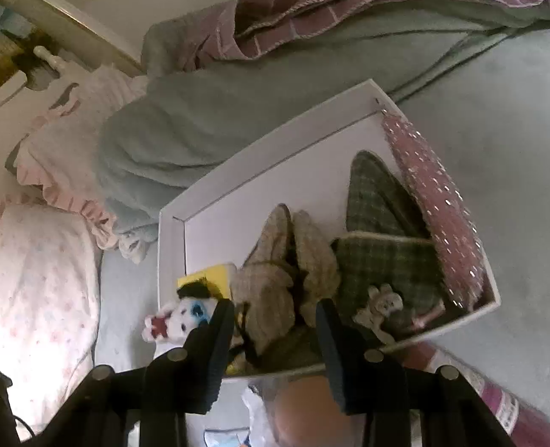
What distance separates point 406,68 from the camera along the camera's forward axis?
0.189 meters

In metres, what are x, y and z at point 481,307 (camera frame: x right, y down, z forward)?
(0.101, 0.039, 0.093)

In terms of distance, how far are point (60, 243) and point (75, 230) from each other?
56 mm

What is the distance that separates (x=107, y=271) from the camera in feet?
1.604

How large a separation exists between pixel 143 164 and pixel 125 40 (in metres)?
0.931

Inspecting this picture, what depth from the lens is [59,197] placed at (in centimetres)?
49.9

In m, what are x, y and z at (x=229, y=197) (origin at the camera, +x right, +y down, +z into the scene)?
(-0.048, -0.028, 0.276)

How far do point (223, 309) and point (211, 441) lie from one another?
17.7 cm

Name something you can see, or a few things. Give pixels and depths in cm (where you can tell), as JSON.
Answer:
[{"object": "orange-brown lid", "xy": [312, 410], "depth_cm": 12.8}, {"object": "green checked fabric slipper", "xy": [385, 232], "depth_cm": 12.6}, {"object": "dark pink printed tube", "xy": [520, 424]}]

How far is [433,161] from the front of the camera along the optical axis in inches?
3.68

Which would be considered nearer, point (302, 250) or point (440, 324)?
point (440, 324)

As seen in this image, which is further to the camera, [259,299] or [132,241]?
[132,241]

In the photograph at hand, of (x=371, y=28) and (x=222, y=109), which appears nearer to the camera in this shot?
(x=371, y=28)

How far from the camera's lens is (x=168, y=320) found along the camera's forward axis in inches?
7.47

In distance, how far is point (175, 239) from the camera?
0.931 feet

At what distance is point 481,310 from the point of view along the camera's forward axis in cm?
9.1

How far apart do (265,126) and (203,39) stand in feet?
1.274

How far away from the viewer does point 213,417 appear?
0.611 feet
